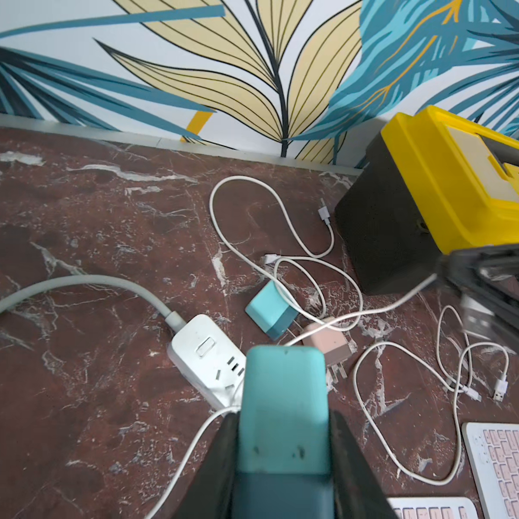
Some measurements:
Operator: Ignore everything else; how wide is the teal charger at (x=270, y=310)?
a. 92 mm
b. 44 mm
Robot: b.
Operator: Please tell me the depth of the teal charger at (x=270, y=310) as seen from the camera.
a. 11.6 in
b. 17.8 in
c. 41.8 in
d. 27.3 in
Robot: a.
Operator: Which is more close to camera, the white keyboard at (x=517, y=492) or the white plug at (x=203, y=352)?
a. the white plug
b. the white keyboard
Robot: a.
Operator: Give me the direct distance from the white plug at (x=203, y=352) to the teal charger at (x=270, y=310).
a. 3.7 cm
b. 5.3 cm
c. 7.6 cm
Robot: c.
